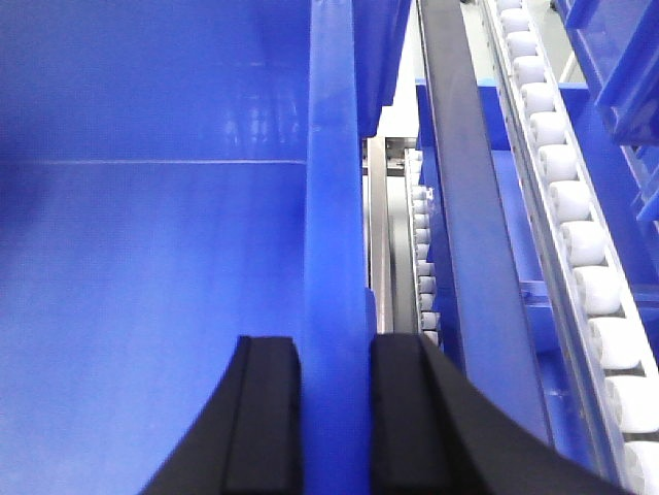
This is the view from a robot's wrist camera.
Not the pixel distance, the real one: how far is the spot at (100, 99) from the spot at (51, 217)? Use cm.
8.9
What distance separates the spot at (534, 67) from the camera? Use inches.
18.1
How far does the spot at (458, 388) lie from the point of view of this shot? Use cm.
9.0
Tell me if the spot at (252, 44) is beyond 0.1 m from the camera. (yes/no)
Yes
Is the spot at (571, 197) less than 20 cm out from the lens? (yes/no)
No
